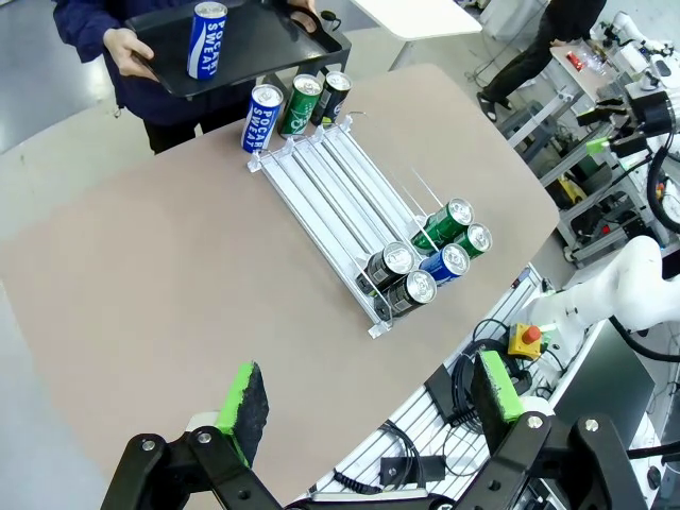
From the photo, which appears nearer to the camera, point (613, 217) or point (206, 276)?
point (206, 276)

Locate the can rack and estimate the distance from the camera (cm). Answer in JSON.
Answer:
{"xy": [340, 192], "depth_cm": 71.0}

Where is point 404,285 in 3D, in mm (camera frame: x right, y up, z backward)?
(93, -38, -551)

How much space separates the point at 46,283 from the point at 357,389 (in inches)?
20.66

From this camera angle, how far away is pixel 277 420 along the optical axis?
53.0 cm

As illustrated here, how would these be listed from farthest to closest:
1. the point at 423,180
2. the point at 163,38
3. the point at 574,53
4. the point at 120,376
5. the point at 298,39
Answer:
1. the point at 574,53
2. the point at 423,180
3. the point at 298,39
4. the point at 163,38
5. the point at 120,376

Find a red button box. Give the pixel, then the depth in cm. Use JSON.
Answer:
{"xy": [527, 337], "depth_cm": 83.6}

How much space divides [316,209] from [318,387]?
30.4 centimetres

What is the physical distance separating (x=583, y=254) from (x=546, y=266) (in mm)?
291

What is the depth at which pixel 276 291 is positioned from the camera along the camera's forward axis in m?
0.60

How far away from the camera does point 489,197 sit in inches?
34.35

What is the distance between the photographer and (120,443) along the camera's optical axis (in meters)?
0.43

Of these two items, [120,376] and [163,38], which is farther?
[163,38]

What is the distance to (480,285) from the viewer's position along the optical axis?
0.76 metres

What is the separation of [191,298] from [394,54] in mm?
2469

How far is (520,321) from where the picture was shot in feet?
3.12

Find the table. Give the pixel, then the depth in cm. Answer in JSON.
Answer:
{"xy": [139, 275], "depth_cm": 53.2}

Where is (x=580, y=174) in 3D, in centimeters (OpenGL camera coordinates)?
(167.2, 58.6, -226.2)

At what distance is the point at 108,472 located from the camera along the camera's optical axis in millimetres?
411

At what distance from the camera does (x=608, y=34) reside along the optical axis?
2.10 m
